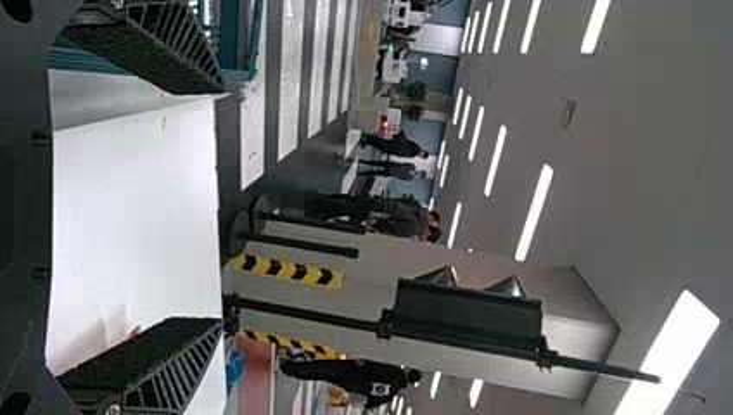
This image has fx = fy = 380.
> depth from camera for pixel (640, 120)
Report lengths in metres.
2.642 metres
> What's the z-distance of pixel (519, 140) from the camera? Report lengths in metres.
5.366 metres
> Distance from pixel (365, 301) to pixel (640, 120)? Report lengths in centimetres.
235.3 centimetres
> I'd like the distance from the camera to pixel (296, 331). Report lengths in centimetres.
285.9 centimetres
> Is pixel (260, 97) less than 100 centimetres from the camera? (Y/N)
N
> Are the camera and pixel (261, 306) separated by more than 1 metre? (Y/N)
Y
